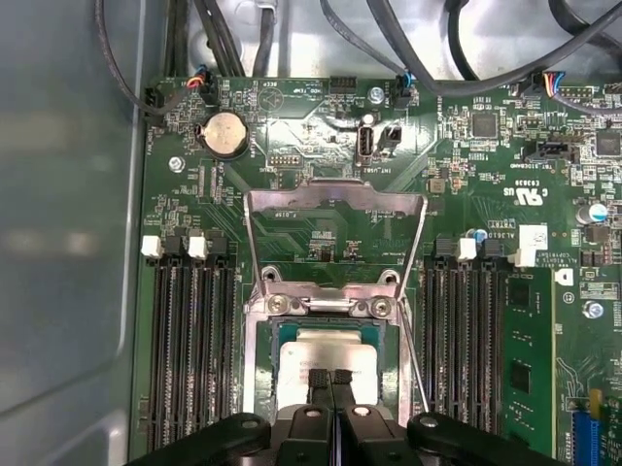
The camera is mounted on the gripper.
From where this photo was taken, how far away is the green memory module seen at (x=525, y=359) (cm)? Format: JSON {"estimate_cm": 15.5}
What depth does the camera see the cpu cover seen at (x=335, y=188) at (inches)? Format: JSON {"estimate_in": 6.9}
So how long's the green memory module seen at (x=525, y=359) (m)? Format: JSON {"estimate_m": 0.067}
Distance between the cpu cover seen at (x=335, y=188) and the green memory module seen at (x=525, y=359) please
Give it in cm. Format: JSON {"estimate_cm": 10.6}
